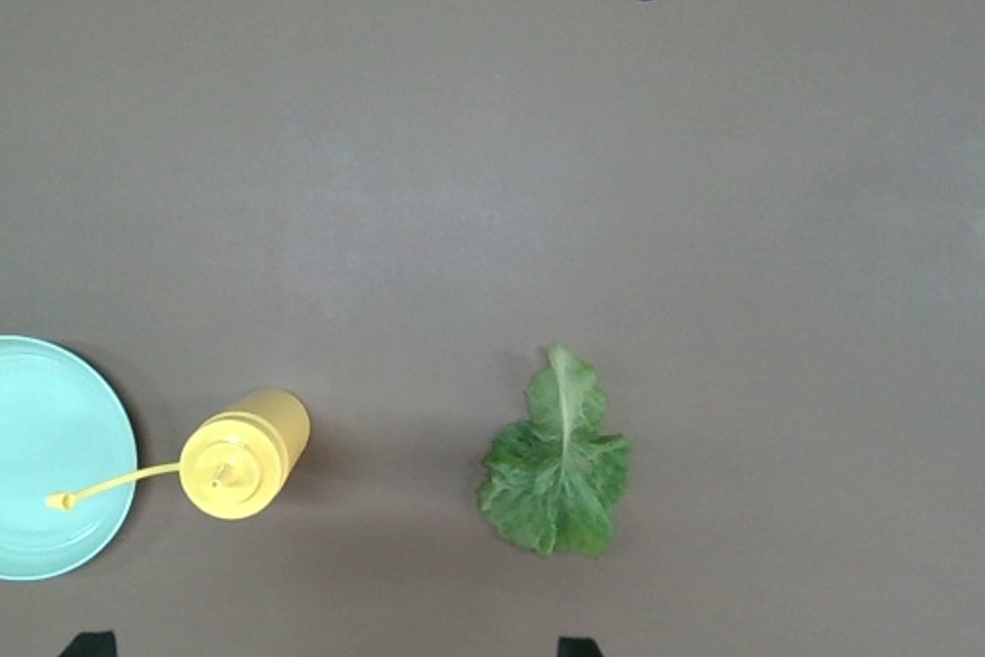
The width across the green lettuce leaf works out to 4.2 inches.
